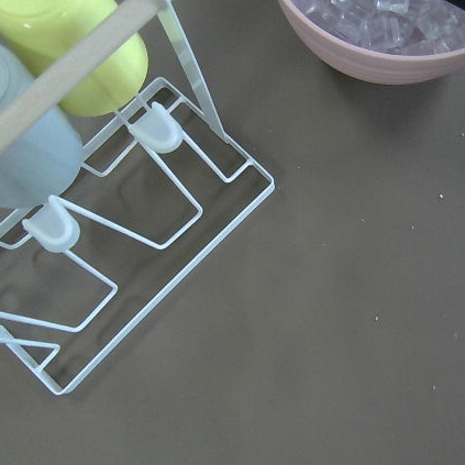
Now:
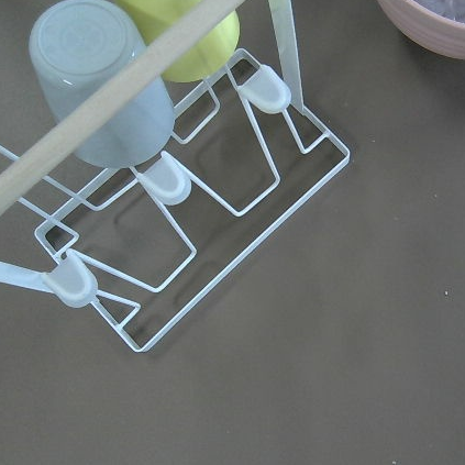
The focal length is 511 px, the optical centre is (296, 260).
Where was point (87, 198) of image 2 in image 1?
[0, 238]
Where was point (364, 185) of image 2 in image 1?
[290, 212]
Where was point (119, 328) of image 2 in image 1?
[39, 370]
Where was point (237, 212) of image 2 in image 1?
[160, 245]
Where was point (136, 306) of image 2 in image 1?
[56, 347]
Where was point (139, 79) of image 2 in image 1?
[17, 123]
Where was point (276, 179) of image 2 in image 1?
[198, 211]
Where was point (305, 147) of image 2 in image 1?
[227, 177]
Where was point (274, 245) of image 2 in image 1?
[200, 277]
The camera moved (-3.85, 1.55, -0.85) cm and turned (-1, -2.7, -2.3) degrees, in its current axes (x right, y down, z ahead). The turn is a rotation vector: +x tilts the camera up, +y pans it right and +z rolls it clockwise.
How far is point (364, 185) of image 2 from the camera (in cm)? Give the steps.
Match in image 1: (290, 212)
Lens distortion: small
Without the rotation = (290, 212) rotated by (1, 2.7, 2.3) degrees = (316, 203)
Parallax in x = 316 - 364 = -48 px
Pixels from centre = 316 - 296 = 20 px
Depth = (focal length * move right - pixels from centre * move ahead) / parallax = (511 * (-3.85) - 20 * (-0.85)) / (-48) = (-1967.35 - (-17)) / (-48) = -1950.35 / (-48) = 40.6 cm
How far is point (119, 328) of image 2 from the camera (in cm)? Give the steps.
Match in image 1: (39, 370)
Lens distortion: small
Without the rotation = (39, 370) rotated by (1, 2.7, 2.3) degrees = (65, 349)
Parallax in x = 65 - 119 = -54 px
Pixels from centre = 65 - 296 = -231 px
Depth = (focal length * move right - pixels from centre * move ahead) / parallax = (511 * (-3.85) - (-231) * (-0.85)) / (-54) = (-1967.35 - 196.35) / (-54) = -2163.7 / (-54) = 40.1 cm
